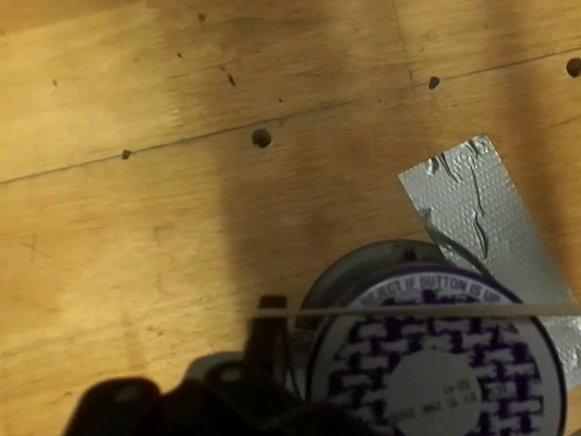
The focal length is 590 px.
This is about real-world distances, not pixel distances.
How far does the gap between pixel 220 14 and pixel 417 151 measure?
120 mm

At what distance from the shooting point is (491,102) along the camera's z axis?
0.914 feet

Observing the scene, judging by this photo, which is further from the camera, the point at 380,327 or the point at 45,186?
the point at 45,186

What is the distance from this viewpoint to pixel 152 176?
29.7cm

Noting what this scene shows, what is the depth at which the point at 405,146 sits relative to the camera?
0.282 meters

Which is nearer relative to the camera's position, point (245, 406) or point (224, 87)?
point (245, 406)

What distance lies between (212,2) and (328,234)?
0.130 meters

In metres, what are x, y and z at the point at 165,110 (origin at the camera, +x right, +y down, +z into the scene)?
(-0.062, -0.054, 0.299)

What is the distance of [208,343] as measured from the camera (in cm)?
28.8

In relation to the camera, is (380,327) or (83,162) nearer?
(380,327)

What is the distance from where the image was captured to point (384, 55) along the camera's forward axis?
28.7 cm

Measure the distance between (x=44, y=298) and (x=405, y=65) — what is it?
21.2 cm

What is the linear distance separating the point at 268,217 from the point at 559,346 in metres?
0.151

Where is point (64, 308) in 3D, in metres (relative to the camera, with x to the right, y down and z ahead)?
(-0.111, 0.045, 0.298)

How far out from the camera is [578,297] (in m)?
0.267

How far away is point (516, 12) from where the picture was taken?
28.0 centimetres

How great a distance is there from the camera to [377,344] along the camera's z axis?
157mm

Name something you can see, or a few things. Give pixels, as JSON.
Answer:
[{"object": "thin pale rubber band", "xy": [380, 312]}]
